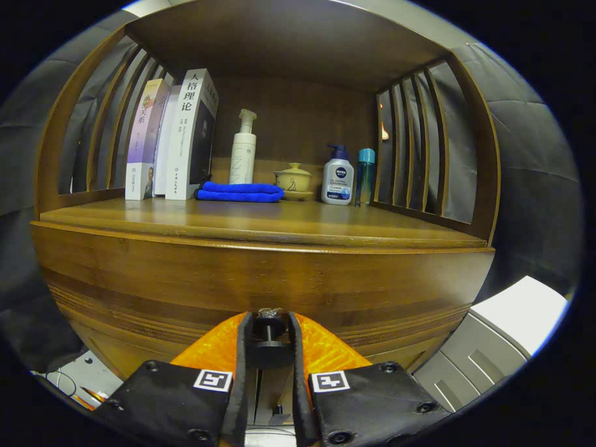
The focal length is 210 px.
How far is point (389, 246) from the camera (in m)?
0.162
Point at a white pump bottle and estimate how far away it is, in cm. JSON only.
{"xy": [244, 151], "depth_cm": 35.0}
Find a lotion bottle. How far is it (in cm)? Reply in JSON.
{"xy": [338, 176], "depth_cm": 38.5}
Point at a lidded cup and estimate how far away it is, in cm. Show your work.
Location: (294, 178)
Endpoints: (275, 182), (310, 181)
Size in the image = √((310 - 275)² + (182 - 181)²) = 35 px
True size ≈ 6.6 cm
Depth = focal length · true size / size in the image = 210 · 6.6 / 35 = 39.6 cm
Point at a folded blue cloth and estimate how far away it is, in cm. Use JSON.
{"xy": [240, 192], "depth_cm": 31.7}
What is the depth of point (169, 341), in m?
0.150
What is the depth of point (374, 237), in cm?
16.4
